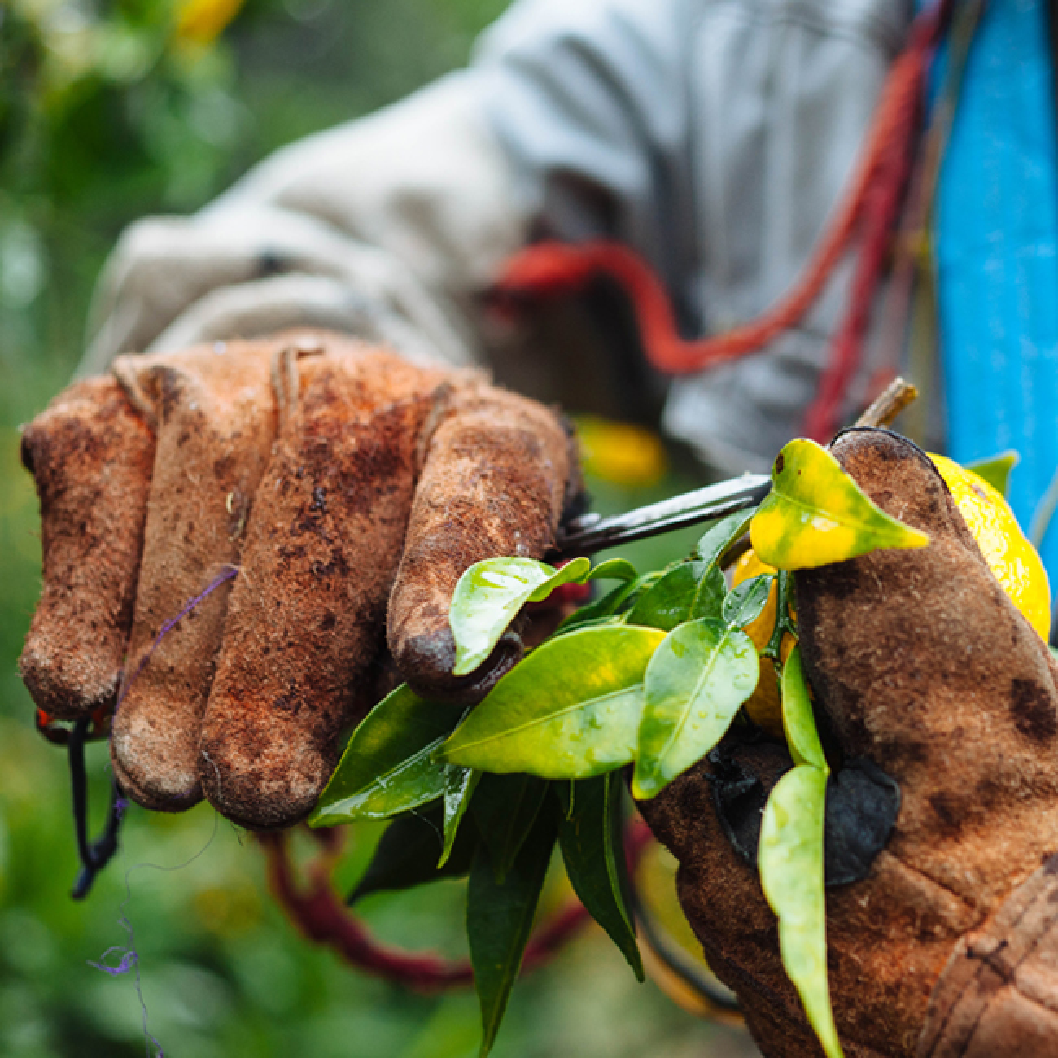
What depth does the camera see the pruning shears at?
0.288 m.
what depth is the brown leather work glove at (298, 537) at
0.280 m.
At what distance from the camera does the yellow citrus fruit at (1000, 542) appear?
0.266 m.
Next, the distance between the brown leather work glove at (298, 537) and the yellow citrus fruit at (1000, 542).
0.141 m.
